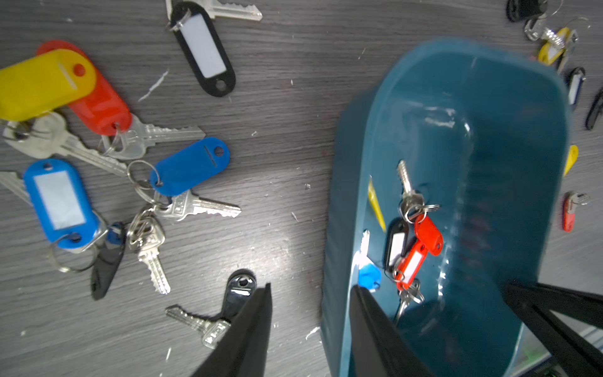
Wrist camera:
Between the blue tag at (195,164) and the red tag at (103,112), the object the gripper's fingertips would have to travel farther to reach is the red tag.
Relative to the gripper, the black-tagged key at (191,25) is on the left.
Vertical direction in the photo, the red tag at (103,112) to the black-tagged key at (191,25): up.
